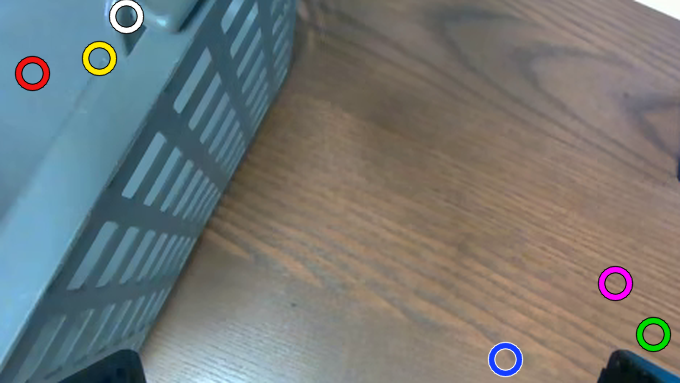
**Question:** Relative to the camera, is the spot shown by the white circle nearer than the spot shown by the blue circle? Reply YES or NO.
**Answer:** YES

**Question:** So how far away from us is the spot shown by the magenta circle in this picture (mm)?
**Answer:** Approx. 384 mm

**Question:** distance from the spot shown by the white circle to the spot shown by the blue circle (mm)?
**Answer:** Approx. 351 mm

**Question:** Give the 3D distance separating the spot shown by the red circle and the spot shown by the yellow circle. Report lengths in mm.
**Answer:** Approx. 53 mm

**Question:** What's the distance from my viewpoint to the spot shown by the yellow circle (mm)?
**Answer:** Approx. 400 mm

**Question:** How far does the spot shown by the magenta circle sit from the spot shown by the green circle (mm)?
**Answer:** Approx. 53 mm

